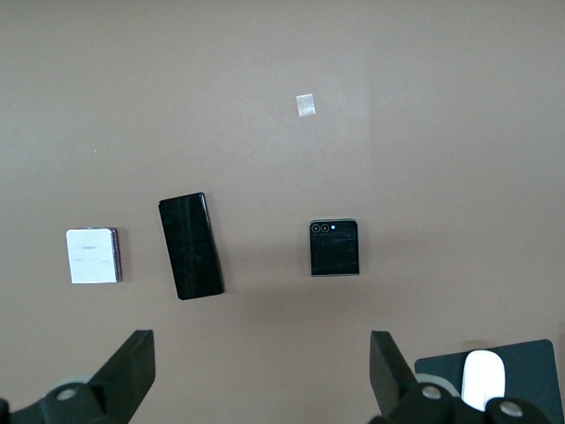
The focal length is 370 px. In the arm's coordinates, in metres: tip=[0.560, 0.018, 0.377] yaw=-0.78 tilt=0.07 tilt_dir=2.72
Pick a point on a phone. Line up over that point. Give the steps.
Phone: at (185, 218)
Going straight down, the gripper lands at: (296, 213)
Offset right in the picture ~ -0.169 m
Offset up in the picture ~ -0.005 m
Picture right, in the arm's axes = (cos(yaw), sin(yaw)) = (cos(-0.78), sin(-0.78)) = (0.711, -0.703)
Picture up, in the arm's axes = (-sin(yaw), cos(yaw)) = (0.703, 0.711)
Move = offset right * picture right + offset up * picture up = -0.169 * (0.711, -0.703) + (-0.005) * (0.703, 0.711) = (-0.124, 0.115) m
New position = tip + move = (0.560, 0.018) + (-0.124, 0.115) = (0.436, 0.133) m
Distance to move = sqrt((-0.124)**2 + 0.115**2) = 0.169 m
Already lined up (within 0.02 m)? 0.169 >= 0.02, so no
